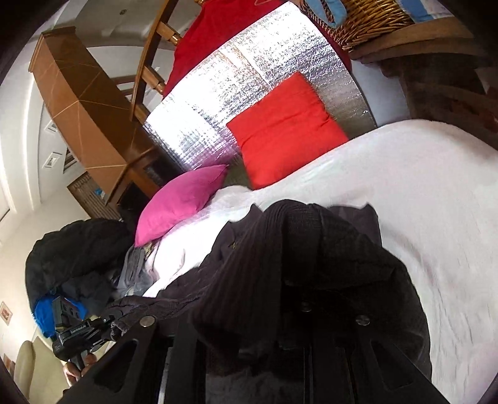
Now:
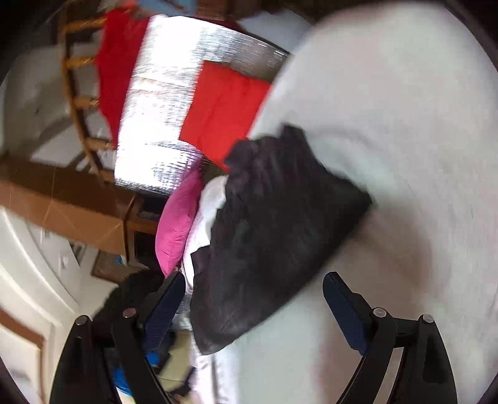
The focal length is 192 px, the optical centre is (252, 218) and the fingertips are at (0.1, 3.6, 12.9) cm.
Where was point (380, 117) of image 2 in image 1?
[451, 268]
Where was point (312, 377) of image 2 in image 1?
out of view
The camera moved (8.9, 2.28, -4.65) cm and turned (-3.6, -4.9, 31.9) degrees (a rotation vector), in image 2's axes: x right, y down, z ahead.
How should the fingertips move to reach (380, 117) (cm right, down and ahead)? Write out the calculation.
Match in image 1: (451, 268)
Lens distortion: too large to triangulate
Depth ≈ 13.7 cm
Right of the camera ≈ 12.6 cm
Down from the camera ≈ -9.9 cm
Offset = (right, down, depth) - fingertips = (12.6, -9.9, 13.7) - (0.1, 3.6, 12.9) = (12.5, -13.5, 0.8) cm
Between the fingers? no
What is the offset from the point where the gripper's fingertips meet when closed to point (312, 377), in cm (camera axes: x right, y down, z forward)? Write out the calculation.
Match in image 1: out of view, so can't triangulate
Depth ≈ 12.4 cm
Right of the camera ≈ 5.5 cm
Down from the camera ≈ 14.6 cm
Offset = (right, down, depth) - fingertips = (5.5, 14.6, 12.4) - (0.1, 3.6, 12.9) = (5.4, 11.0, -0.5) cm
Between the fingers? no
